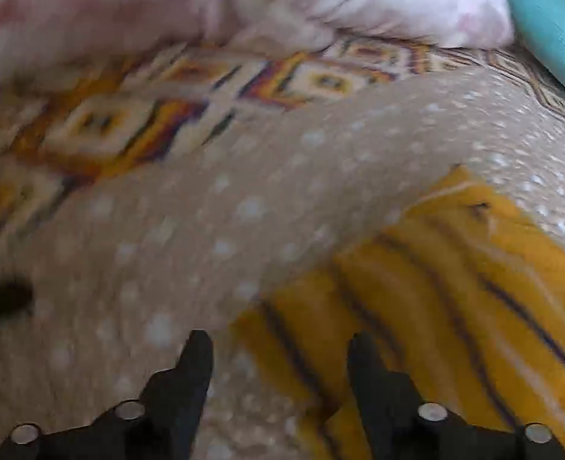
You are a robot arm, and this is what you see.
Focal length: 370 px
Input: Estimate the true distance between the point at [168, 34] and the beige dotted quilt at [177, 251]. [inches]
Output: About 11.8 in
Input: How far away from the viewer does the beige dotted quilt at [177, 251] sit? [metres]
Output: About 0.198 m
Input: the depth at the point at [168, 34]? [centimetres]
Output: About 36.6 cm
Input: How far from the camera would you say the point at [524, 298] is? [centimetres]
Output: About 17.2 cm
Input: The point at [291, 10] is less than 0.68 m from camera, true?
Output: Yes
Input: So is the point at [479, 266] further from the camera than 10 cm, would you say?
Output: Yes
